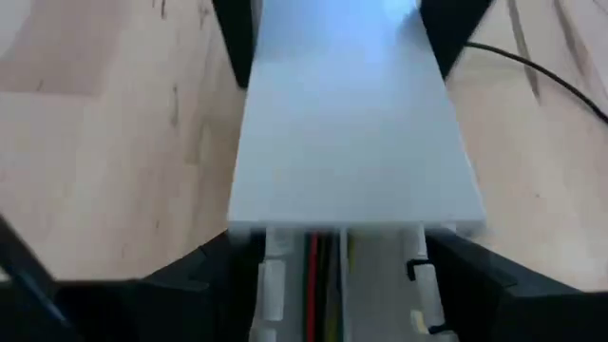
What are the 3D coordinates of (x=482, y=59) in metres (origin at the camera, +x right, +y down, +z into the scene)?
(0.095, -0.062, 0.165)

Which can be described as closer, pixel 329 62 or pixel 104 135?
pixel 329 62

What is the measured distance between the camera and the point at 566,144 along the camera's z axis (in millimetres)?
146

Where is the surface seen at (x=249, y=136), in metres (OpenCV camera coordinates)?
(-0.014, -0.009, 0.077)

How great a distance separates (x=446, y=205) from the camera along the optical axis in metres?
0.069

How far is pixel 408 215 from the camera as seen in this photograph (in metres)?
0.068

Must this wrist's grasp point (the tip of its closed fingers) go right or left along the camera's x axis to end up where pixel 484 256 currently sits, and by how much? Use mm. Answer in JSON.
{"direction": "right", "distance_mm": 32}

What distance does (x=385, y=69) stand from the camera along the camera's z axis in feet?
0.286

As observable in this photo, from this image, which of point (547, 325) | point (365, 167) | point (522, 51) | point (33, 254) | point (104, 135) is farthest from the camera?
point (522, 51)

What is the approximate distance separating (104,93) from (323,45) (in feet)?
0.352

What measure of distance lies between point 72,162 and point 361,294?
125 mm

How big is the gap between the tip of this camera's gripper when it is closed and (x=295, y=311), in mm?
31

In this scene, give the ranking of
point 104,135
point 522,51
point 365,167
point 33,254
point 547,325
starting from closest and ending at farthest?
point 547,325 < point 365,167 < point 33,254 < point 104,135 < point 522,51

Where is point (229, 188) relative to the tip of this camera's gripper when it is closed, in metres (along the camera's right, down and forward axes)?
(-0.041, -0.013, 0.014)

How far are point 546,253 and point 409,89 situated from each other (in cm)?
9.7

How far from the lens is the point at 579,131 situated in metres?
0.150

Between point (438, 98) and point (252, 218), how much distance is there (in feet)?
0.193

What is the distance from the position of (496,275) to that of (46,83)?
18.4cm

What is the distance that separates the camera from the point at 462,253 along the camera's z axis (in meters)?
0.072

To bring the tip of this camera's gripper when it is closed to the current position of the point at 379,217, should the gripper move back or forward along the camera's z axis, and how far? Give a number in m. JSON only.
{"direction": "back", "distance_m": 0.042}

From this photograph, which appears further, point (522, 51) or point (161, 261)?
point (522, 51)

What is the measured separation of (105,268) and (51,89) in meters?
0.087

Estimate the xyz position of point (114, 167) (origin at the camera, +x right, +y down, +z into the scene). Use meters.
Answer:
(-0.078, -0.003, 0.124)

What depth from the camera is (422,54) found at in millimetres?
90

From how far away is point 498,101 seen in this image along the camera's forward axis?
15.4cm

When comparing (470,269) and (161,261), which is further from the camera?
(161,261)

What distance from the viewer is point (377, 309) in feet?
0.352
